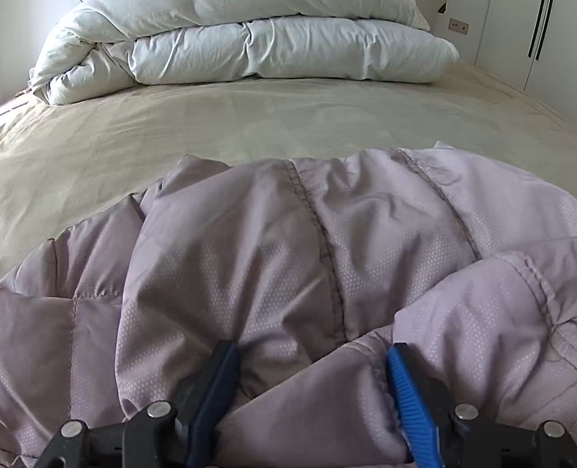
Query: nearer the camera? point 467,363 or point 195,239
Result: Point 467,363.
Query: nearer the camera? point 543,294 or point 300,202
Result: Point 543,294.
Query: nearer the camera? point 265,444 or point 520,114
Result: Point 265,444.
